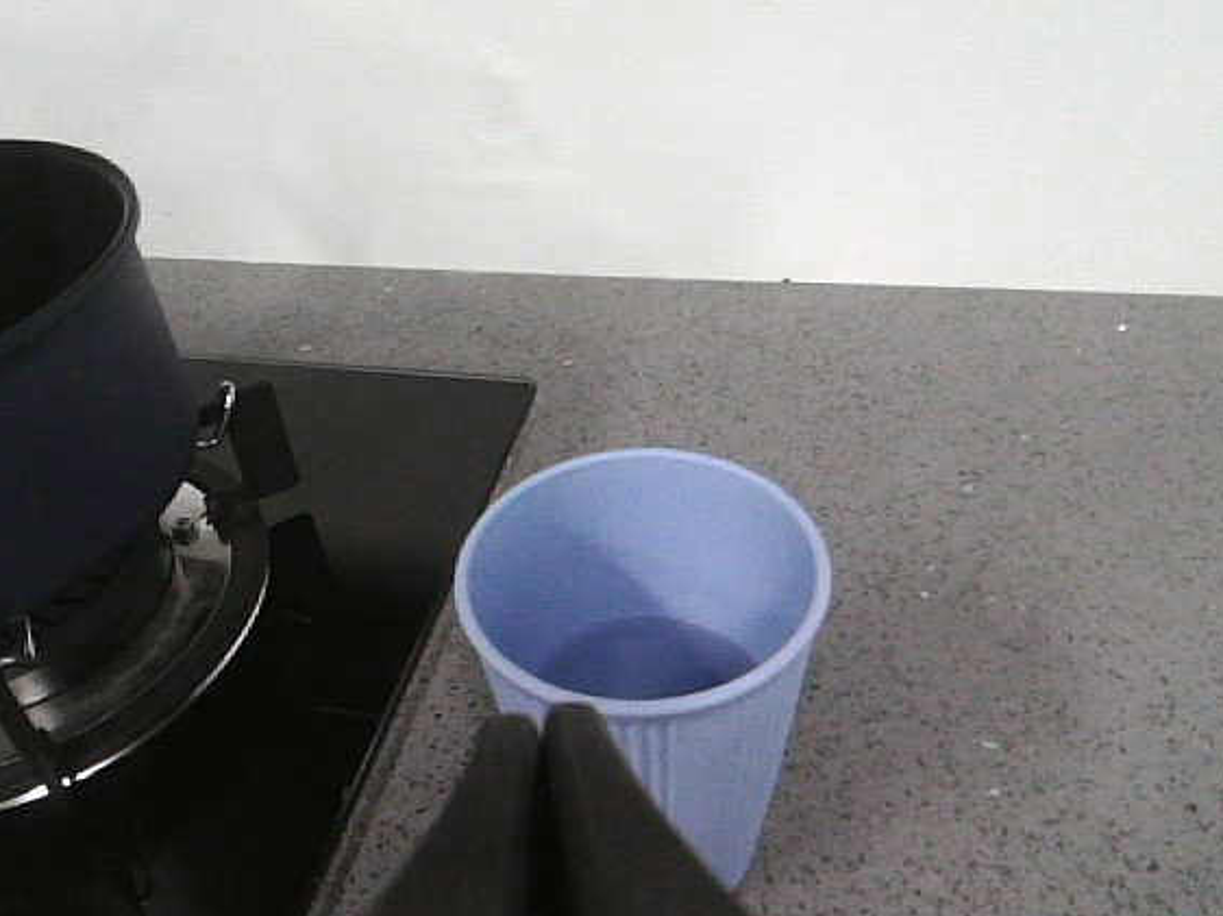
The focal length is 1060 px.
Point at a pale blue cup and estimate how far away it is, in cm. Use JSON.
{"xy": [647, 586], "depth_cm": 28.7}
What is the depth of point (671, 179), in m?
0.51
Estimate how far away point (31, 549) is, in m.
0.29
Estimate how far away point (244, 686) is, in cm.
35.4
